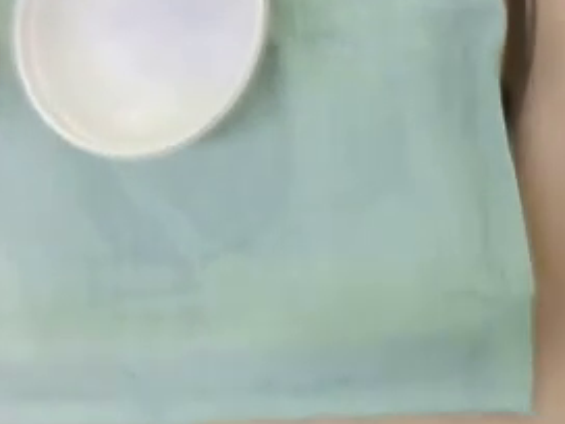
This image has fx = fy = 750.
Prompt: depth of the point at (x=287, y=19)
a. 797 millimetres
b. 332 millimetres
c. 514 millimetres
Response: b

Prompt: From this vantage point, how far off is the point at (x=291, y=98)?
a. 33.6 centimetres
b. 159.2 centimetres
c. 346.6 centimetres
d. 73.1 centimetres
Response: a

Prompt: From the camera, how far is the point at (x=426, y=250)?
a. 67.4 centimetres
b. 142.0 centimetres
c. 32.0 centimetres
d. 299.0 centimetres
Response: c

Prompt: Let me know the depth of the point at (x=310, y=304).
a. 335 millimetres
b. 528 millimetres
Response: a

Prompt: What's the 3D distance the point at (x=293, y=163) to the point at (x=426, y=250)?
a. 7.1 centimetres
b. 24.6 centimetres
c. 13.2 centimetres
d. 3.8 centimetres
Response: a

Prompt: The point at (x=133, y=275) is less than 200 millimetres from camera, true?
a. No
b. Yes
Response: a

